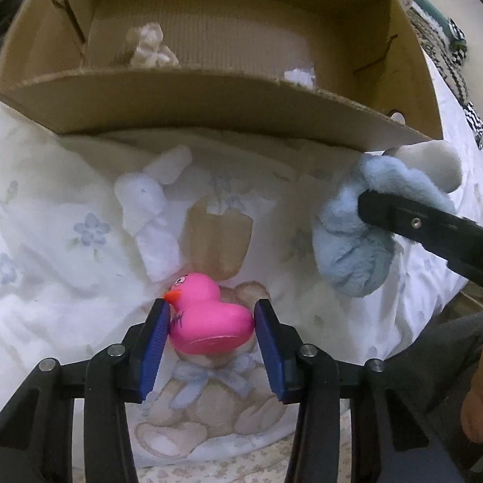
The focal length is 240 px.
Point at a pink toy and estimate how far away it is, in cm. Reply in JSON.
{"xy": [204, 325], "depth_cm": 10.2}
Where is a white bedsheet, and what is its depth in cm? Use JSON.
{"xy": [35, 267], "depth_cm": 12.5}
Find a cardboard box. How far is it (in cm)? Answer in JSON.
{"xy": [76, 64], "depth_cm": 13.0}
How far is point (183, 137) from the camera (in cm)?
14.9
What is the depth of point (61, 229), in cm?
13.2
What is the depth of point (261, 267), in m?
0.16
